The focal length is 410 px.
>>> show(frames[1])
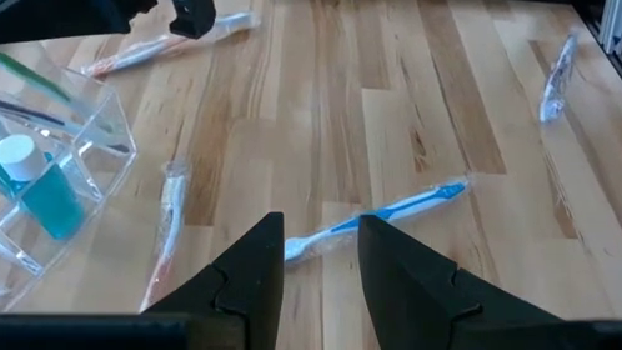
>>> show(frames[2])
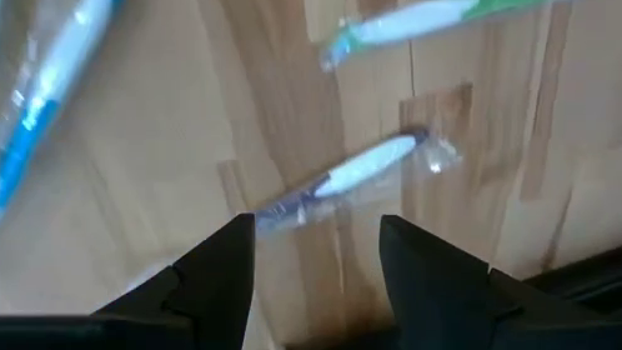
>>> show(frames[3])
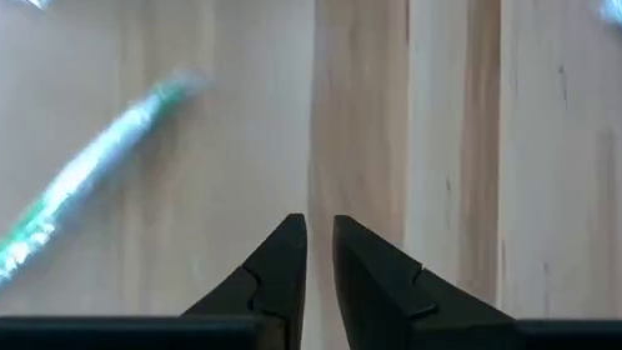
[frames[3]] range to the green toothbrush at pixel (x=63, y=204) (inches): 6.2
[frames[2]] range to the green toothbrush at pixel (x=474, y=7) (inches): 7.8
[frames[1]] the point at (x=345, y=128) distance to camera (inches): 16.0
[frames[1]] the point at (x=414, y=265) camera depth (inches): 3.0
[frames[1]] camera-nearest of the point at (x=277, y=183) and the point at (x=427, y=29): point at (x=277, y=183)
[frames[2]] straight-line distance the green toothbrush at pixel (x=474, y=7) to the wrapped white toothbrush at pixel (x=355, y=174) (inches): 4.0
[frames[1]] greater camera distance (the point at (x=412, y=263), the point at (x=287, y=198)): point at (x=287, y=198)
